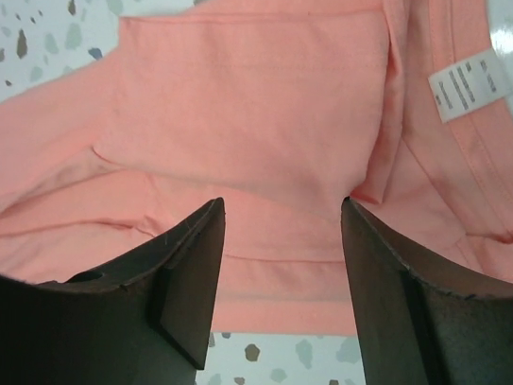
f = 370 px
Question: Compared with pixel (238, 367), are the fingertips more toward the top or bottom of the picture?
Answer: Top

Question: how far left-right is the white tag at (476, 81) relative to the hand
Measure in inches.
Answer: 3.8 in right

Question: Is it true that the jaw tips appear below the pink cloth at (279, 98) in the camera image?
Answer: Yes

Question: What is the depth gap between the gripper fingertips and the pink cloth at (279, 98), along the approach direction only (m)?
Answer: Roughly 0.094 m

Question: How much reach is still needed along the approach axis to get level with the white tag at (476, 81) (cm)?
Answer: Roughly 6.8 cm

